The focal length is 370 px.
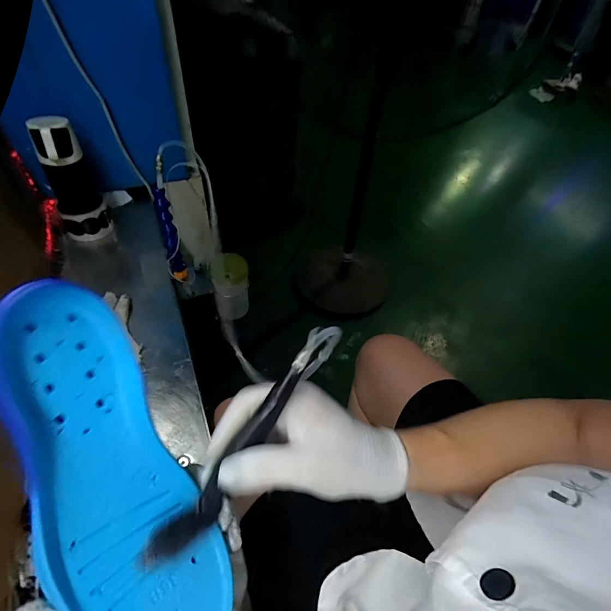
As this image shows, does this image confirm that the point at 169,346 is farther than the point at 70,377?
Yes

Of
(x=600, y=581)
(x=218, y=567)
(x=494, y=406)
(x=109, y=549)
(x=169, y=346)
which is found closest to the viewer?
(x=600, y=581)

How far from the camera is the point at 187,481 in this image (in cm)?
26.5

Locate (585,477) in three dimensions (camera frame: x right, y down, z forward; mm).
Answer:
(167, 103, 221)

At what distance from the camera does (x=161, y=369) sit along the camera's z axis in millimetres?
538

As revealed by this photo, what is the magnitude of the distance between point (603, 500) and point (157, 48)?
77.5cm

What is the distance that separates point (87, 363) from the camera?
0.839 ft

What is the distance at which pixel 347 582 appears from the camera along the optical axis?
0.913 feet

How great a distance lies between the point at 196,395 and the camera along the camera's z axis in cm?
52.5

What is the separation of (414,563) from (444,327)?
140.0cm

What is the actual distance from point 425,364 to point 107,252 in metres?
0.611

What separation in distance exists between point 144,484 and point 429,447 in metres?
0.207

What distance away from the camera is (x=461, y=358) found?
1.585 m

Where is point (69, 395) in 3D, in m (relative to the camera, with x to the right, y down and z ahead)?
(-0.156, 0.059, 0.243)

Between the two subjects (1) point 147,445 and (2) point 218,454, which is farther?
(1) point 147,445

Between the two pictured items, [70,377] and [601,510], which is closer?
[601,510]

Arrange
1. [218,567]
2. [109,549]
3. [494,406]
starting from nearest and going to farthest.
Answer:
[109,549] < [218,567] < [494,406]

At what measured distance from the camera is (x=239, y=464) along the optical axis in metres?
0.227

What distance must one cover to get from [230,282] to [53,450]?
51.3cm

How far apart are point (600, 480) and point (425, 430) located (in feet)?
0.365

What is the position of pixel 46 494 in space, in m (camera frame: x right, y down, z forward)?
(-0.155, 0.113, 0.220)

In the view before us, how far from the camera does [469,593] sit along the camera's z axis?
20.1 centimetres

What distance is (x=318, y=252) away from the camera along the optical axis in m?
1.609
